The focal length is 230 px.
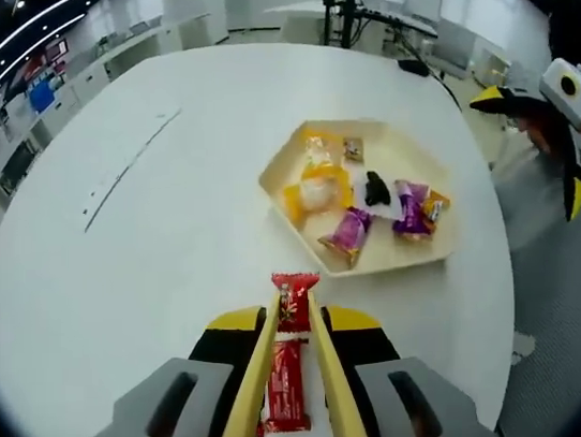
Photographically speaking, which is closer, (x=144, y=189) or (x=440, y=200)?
(x=440, y=200)

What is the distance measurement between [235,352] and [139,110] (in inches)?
21.48

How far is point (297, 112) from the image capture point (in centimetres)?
33.8

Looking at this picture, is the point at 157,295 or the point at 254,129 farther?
the point at 254,129

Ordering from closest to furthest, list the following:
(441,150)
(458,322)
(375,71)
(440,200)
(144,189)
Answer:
(458,322), (440,200), (144,189), (441,150), (375,71)

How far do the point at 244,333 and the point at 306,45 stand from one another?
2.525 feet

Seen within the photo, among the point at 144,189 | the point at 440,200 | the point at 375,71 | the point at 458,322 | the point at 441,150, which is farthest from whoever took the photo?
the point at 375,71

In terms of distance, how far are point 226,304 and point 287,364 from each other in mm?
76

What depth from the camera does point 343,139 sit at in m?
0.277

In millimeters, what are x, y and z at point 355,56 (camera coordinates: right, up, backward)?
(188, 464, -512)

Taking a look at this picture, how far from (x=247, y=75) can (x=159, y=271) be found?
44.1cm

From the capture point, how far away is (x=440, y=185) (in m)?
0.229

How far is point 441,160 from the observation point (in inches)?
11.00

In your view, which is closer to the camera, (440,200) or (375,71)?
(440,200)

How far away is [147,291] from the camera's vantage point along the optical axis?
0.191m

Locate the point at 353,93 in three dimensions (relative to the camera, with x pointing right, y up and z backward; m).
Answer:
(0.121, 0.237, -0.376)

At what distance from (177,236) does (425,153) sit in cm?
31.0

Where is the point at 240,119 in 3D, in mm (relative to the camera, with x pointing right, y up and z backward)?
(-80, 157, -332)

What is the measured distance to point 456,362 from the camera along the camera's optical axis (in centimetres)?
14.3

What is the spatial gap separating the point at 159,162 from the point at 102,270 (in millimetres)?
174

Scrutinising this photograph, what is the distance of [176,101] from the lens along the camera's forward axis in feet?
1.278

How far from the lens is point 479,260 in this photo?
0.196 metres

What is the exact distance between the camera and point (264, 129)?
0.315 m
